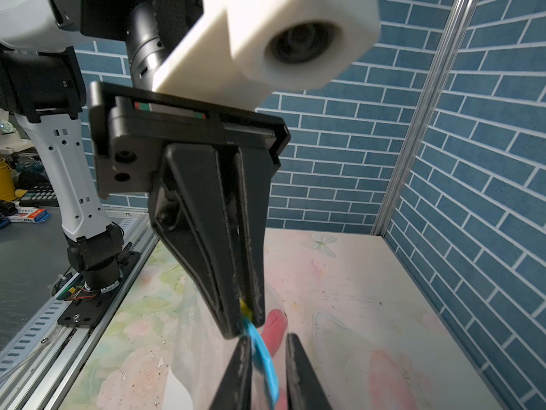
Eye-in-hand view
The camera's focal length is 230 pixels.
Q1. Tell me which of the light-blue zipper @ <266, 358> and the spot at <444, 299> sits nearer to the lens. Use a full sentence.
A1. From the camera's viewpoint, the closer of the light-blue zipper @ <266, 358> and the spot at <444, 299> is the light-blue zipper @ <266, 358>.

